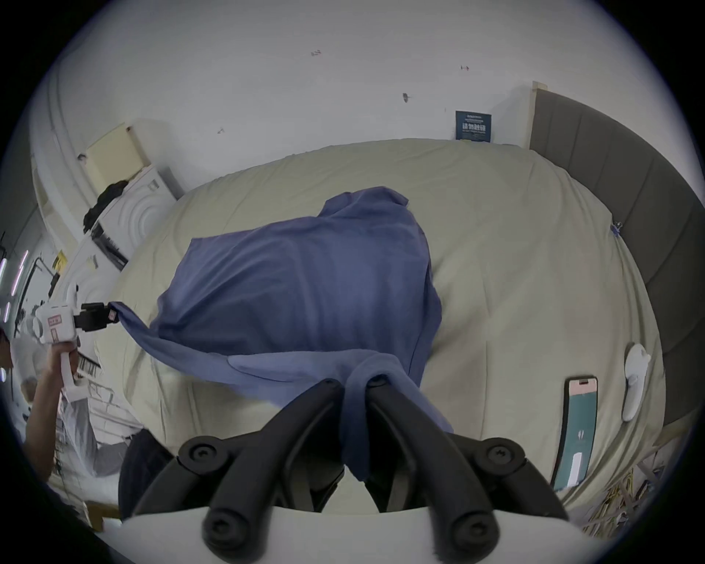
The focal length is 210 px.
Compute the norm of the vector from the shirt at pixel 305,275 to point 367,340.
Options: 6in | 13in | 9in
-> 6in
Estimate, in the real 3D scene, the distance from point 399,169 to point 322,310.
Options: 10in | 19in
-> 19in
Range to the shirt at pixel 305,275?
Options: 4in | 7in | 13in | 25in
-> 13in
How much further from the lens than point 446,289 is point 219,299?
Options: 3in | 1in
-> 3in
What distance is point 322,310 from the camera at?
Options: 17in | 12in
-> 12in
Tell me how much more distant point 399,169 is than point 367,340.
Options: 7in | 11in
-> 11in
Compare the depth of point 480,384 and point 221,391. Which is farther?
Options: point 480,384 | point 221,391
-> point 221,391
